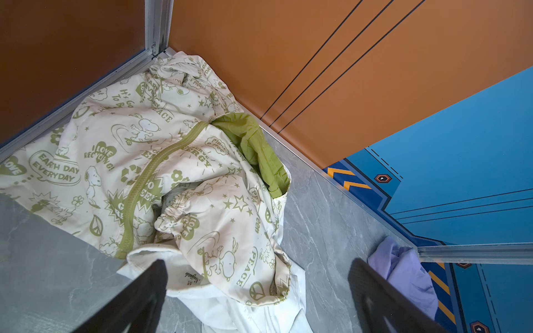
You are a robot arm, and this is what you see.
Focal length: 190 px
Operator: Please estimate the fingertips' distance from the cream printed cloth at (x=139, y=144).
Robot: 30.4 cm
